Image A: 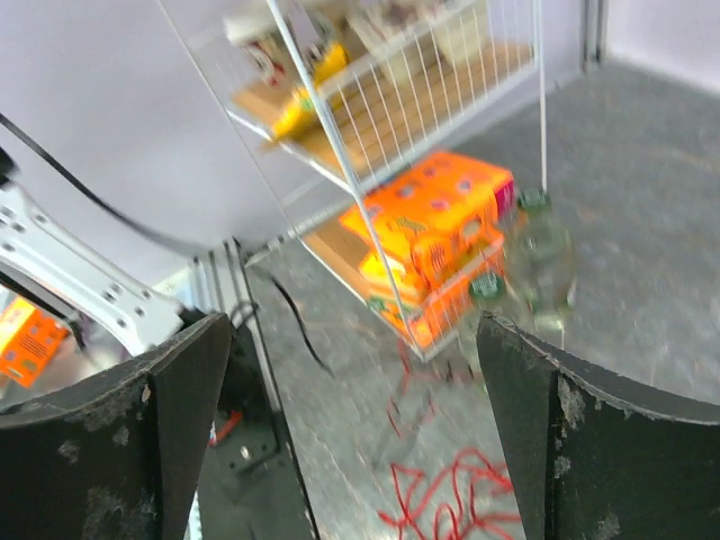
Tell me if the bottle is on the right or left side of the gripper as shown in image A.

Right.

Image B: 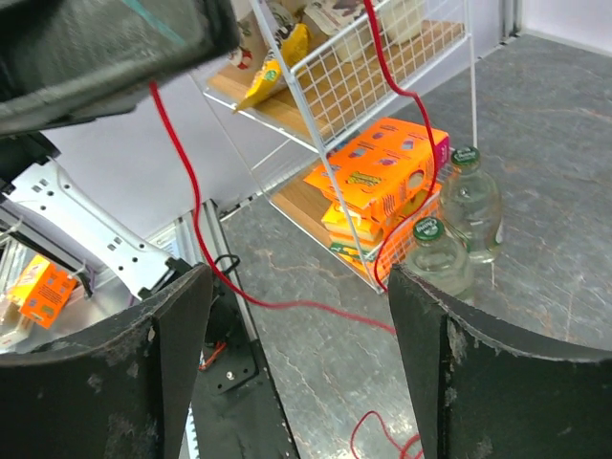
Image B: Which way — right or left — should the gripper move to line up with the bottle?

Right.

